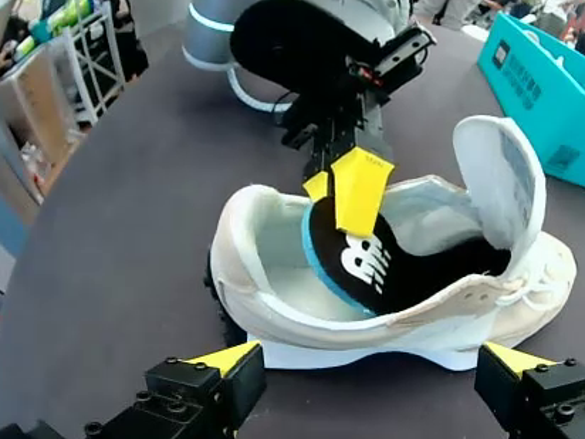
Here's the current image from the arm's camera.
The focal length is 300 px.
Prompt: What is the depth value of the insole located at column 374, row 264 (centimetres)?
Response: 13.9 cm

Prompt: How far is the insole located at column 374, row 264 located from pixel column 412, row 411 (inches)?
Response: 4.9 in

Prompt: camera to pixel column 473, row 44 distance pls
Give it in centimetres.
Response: 58.7 cm

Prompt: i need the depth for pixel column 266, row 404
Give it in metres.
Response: 0.180 m

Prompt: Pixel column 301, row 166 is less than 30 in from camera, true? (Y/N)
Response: Y

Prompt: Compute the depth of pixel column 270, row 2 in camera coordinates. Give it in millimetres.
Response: 138 mm

